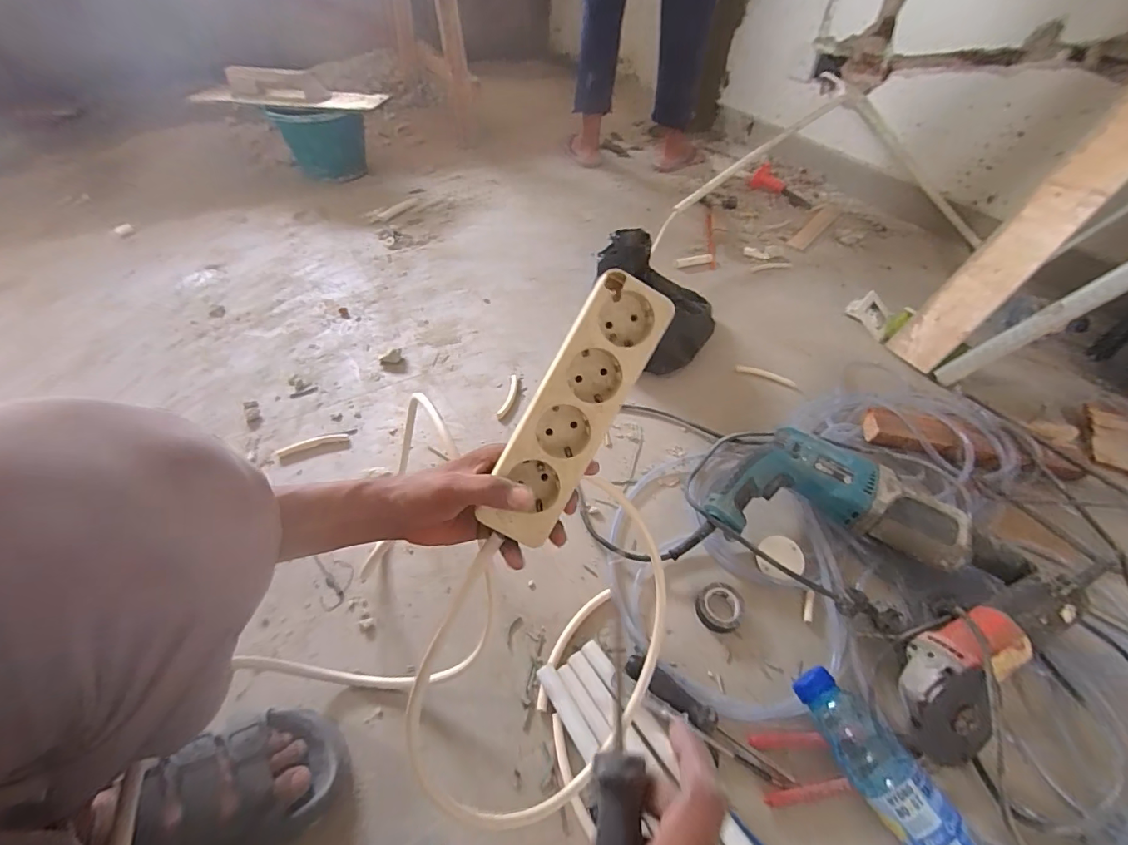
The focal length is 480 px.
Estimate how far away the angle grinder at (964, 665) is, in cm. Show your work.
Opposite edges: (1059, 580), (930, 762)
Real size ~ 23.9 cm
Size in the image = sqrt((1059 - 930)**2 + (762 - 580)**2) = 223 px
Distance = focal length * real size / size in the image = 480 * 23.9 / 223 = 51.4 cm
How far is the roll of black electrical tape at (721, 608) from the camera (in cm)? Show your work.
Opposite edges: (719, 582), (719, 634)
Real size ~ 6.5 cm
Size in the image = 634 - 582 = 52 px
Distance = focal length * real size / size in the image = 480 * 6.5 / 52 = 60.0 cm
